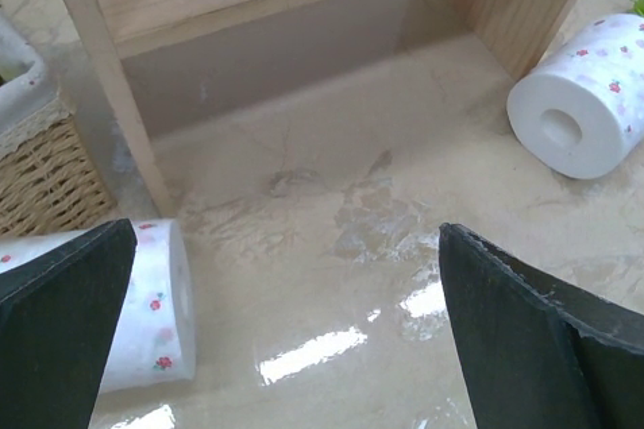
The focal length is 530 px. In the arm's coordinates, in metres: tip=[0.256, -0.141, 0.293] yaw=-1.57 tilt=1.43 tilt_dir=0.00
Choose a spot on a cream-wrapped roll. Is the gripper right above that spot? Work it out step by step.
Cream-wrapped roll: at (153, 340)
Going straight down, the gripper lands at: (284, 397)
Offset right in the picture ≈ -0.080 m
Offset up in the picture ≈ 0.017 m
Picture right, in the arm's axes = (cos(yaw), sin(yaw)) = (cos(-1.57), sin(-1.57)) = (0.001, -1.000)
Picture up, in the arm's axes = (-sin(yaw), cos(yaw)) = (1.000, 0.001)
Move = offset right * picture right + offset up * picture up = -0.080 * (0.001, -1.000) + 0.017 * (1.000, 0.001) = (0.017, 0.080) m
Target = tip + move = (0.256, -0.141) + (0.017, 0.080) = (0.273, -0.061) m
Length of the move = sqrt(0.017^2 + 0.080^2) = 0.082 m
Lined up (within 0.02 m)? 0.082 >= 0.02, so no
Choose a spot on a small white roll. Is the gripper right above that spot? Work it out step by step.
Small white roll: at (594, 97)
Going straight down, the gripper lands at: (284, 397)
Offset right in the picture ≈ 0.242 m
Offset up in the picture ≈ 0.203 m
Picture right, in the arm's axes = (cos(yaw), sin(yaw)) = (cos(-1.57), sin(-1.57)) = (0.001, -1.000)
Picture up, in the arm's axes = (-sin(yaw), cos(yaw)) = (1.000, 0.001)
Move = offset right * picture right + offset up * picture up = 0.242 * (0.001, -1.000) + 0.203 * (1.000, 0.001) = (0.203, -0.242) m
Target = tip + move = (0.256, -0.141) + (0.203, -0.242) = (0.459, -0.383) m
Length of the move = sqrt(0.203^2 + (-0.242)^2) = 0.316 m
Lined up (within 0.02 m)? 0.316 >= 0.02, so no
